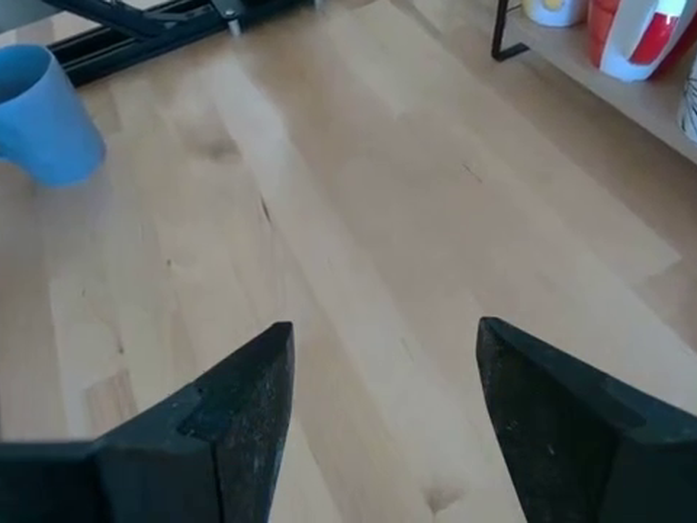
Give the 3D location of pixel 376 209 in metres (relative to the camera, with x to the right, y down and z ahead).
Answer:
(0.023, -0.041, 0.381)

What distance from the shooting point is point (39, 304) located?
0.371m

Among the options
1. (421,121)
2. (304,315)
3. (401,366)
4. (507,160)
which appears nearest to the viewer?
(401,366)

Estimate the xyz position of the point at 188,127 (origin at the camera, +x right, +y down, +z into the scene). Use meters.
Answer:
(-0.159, -0.133, 0.467)

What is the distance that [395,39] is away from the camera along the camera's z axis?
0.506 metres

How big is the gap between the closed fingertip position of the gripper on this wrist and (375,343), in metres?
0.213

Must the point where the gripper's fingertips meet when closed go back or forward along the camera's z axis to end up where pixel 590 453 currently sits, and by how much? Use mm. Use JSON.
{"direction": "back", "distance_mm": 41}

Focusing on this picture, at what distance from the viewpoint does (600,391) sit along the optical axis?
72mm

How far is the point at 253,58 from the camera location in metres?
0.516

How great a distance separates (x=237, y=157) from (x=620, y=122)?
33.6cm

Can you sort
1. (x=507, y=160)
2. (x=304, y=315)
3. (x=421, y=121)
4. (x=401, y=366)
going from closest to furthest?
(x=401, y=366), (x=304, y=315), (x=507, y=160), (x=421, y=121)

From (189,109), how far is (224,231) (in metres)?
0.172

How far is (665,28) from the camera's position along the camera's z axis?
28.9 cm

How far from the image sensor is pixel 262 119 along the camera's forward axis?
0.459 metres

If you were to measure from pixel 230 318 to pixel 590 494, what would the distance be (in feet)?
0.983

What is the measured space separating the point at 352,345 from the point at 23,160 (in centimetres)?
33.4

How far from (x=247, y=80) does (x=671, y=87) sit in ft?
1.247

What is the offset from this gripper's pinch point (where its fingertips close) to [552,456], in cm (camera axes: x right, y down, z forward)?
(2.4, 1.3, -3.1)

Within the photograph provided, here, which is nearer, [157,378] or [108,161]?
[157,378]

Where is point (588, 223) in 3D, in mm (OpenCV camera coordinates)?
(179, -28, 352)

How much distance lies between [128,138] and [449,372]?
38.1 cm

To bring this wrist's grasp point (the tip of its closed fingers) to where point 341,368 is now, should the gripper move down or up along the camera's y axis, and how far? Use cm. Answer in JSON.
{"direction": "down", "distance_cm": 5.1}

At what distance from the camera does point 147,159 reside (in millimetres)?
448

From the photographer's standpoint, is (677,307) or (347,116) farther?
(347,116)

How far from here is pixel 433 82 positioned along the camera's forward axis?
1.508 ft

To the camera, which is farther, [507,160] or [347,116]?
[347,116]

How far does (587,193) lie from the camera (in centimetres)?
36.6
